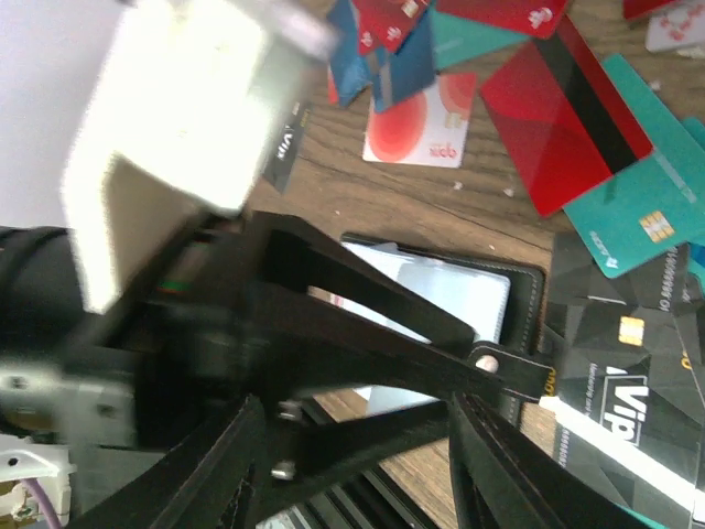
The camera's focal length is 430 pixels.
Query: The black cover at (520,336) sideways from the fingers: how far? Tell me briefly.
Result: About 8.3 centimeters to the right.
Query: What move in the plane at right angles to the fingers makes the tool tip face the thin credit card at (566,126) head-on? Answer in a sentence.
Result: The move is 9.9 centimeters to the right and 4.5 centimeters up.
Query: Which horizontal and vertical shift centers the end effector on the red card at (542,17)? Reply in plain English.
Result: Needs 9.2 centimeters to the right and 9.3 centimeters up to point at the red card at (542,17).
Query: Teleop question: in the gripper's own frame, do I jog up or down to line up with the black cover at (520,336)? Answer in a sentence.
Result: To aim directly at the black cover at (520,336), the end effector must shift, in its own frame, down.
